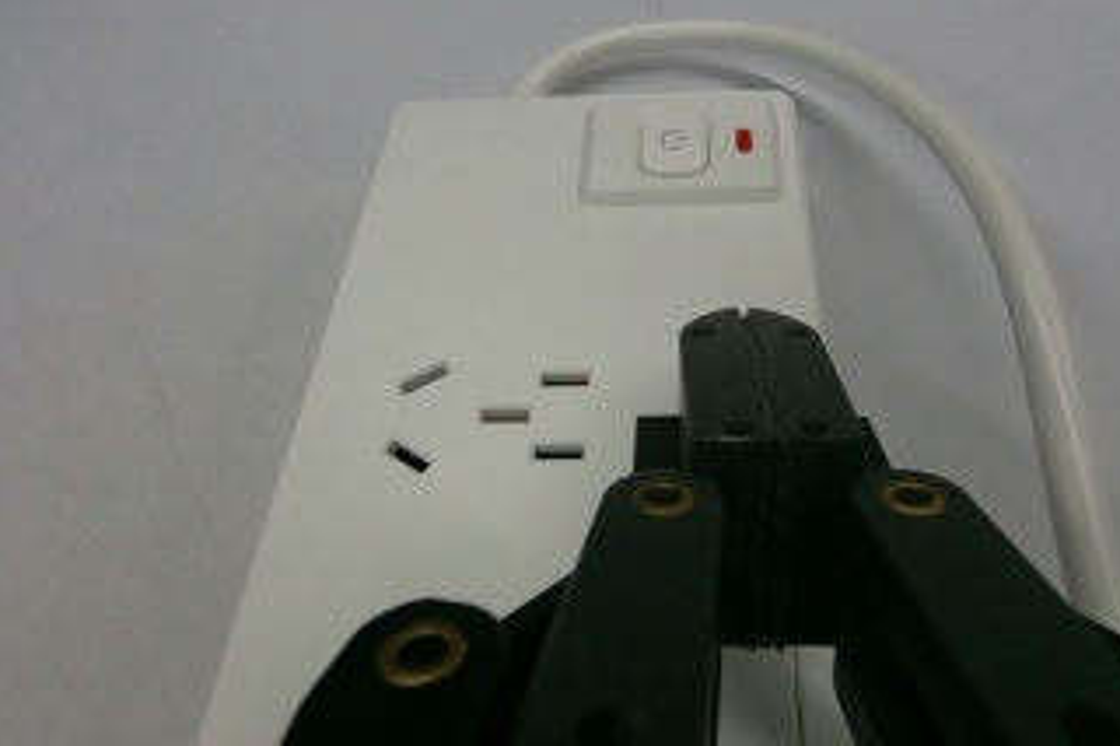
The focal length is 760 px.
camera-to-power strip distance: 140 mm
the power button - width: 13 mm
